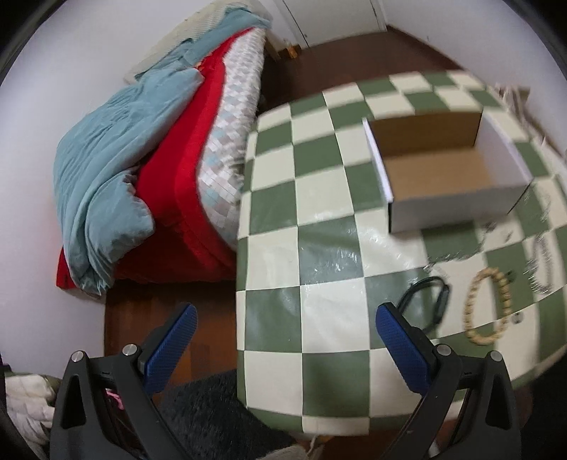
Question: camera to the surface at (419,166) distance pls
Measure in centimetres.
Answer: About 22.7 centimetres.

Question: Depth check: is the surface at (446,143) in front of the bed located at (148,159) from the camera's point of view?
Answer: yes

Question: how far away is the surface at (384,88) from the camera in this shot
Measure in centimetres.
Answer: Depth: 30.3 centimetres.

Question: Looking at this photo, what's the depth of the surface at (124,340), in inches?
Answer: The surface at (124,340) sits about 39.9 inches away.

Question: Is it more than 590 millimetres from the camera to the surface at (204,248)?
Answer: no

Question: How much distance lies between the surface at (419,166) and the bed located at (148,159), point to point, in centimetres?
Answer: Approximately 60.1 centimetres.

